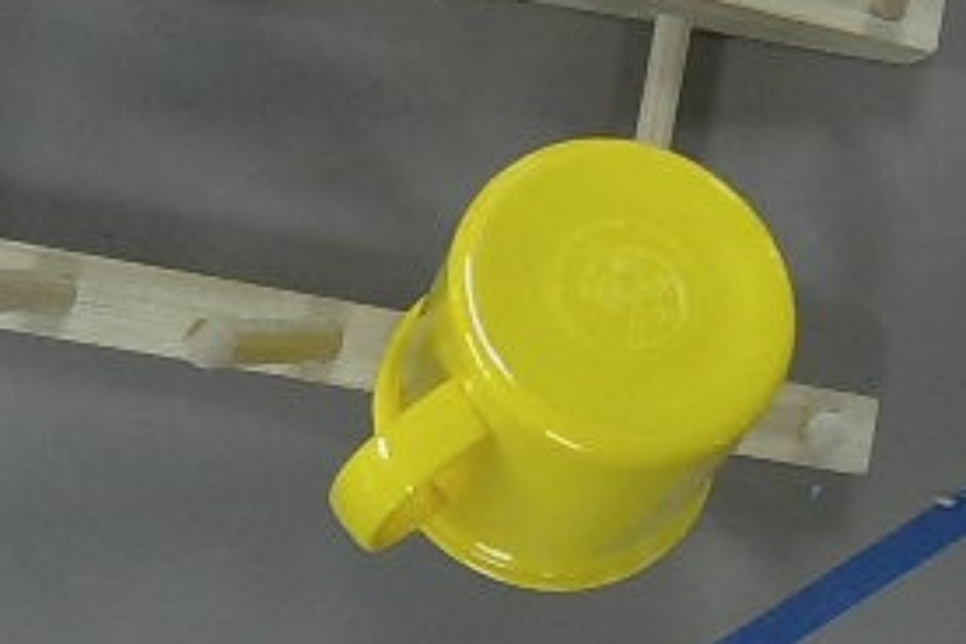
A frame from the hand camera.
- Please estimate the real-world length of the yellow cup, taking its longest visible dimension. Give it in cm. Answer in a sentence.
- I make the yellow cup about 9.4 cm.
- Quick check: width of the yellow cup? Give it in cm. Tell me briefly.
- Close to 6.0 cm.
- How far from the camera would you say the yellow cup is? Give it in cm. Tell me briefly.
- Roughly 28.8 cm.
